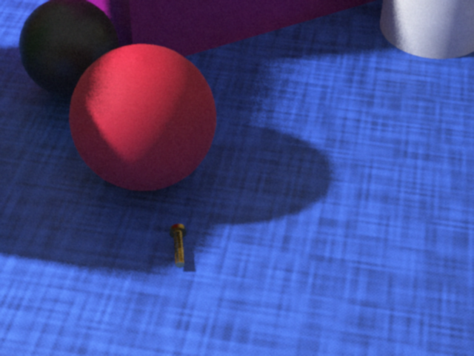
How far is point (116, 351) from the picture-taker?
37.4 centimetres

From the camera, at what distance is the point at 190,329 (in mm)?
383

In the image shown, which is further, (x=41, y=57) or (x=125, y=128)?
(x=41, y=57)

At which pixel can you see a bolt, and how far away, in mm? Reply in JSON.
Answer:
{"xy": [178, 236], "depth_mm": 412}

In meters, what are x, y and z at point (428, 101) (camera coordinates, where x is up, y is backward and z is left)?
(0.040, -0.492, -0.101)

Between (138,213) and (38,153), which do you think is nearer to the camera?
(138,213)

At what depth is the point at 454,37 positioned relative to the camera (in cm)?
50.9

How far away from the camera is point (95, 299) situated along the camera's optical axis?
393 millimetres

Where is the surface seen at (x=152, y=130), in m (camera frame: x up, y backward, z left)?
(0.020, -0.396, 0.036)

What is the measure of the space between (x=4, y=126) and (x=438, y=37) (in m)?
0.236

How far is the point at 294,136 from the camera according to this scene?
47.0 centimetres

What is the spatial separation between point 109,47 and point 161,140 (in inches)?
3.59

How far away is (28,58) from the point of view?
46.3cm

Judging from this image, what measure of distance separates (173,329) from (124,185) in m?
0.072

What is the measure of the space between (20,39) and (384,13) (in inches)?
7.98

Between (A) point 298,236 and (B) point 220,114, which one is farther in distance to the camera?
(B) point 220,114

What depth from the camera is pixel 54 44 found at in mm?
455

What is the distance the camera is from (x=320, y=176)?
1.473 feet
